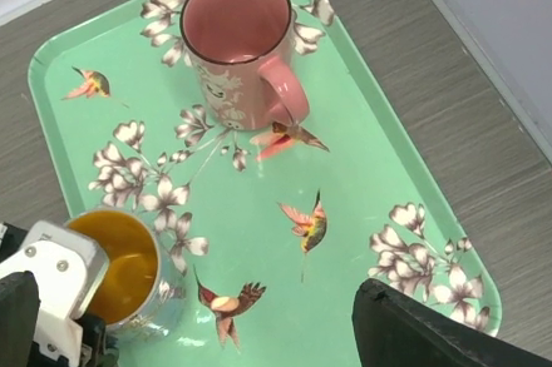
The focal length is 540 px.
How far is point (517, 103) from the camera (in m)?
0.482
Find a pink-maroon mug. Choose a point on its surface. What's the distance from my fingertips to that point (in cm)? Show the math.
Where the fingertips would meet: at (191, 290), depth ~ 14.9 cm
Pink-maroon mug: at (237, 18), depth ~ 44.7 cm
Forward = object depth - fingertip depth = 44.7 - 14.9 = 29.8 cm
Right of the fingertips ~ 3.2 cm
Down from the fingertips ~ -18.9 cm
Straight-line distance = sqrt(forward**2 + right**2 + down**2) = sqrt(29.8**2 + 3.2**2 + (-18.9)**2) = 35.4 cm
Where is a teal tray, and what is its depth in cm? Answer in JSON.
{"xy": [144, 154], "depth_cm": 52.9}
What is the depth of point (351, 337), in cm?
44.7
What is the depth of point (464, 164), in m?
0.474
